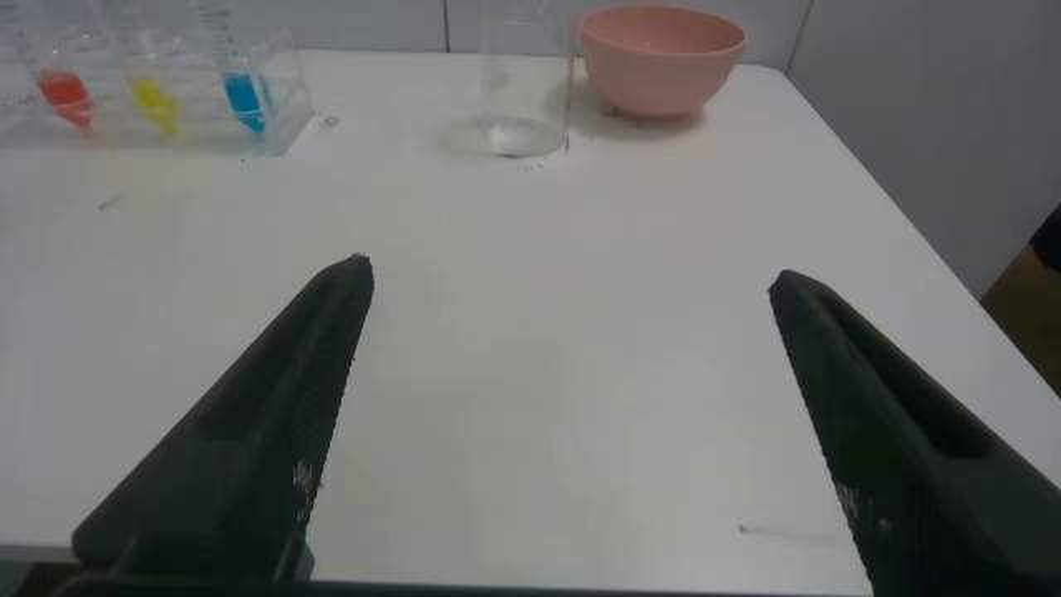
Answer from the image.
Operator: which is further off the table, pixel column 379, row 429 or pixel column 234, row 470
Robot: pixel column 234, row 470
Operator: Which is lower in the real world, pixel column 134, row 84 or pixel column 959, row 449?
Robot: pixel column 134, row 84
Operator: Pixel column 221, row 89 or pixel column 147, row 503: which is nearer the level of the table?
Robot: pixel column 221, row 89
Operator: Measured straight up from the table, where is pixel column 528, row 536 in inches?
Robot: 0.0 inches
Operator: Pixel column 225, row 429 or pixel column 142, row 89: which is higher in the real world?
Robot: pixel column 225, row 429
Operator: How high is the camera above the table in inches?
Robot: 8.5 inches
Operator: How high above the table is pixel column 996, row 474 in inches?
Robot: 5.9 inches
